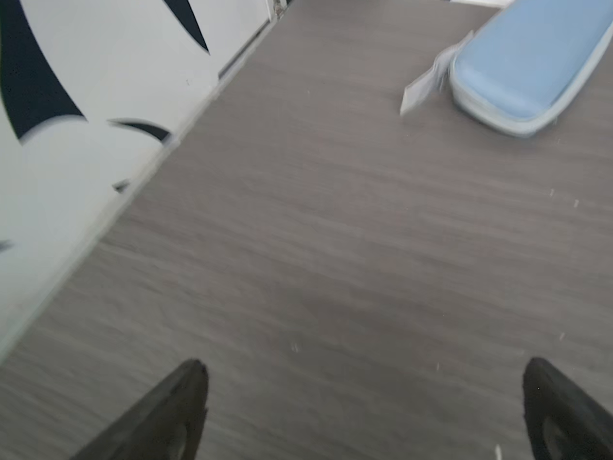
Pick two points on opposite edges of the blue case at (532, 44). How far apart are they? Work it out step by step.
Real size ≈ 8.4 cm
Opposite edges: (497, 14), (581, 87)
Size in the image = √((581 - 497)² + (87 - 14)²) = 111 px
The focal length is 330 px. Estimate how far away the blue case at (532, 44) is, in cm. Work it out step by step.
Depth = focal length × real size / size in the image = 330 × 8.4 / 111 = 25.0 cm
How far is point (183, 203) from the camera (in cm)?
22.4
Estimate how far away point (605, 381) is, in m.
0.154
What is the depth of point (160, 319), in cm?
17.8
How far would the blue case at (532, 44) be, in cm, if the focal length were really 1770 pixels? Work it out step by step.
Depth = focal length × real size / size in the image = 1770 × 8.4 / 111 = 133.9 cm
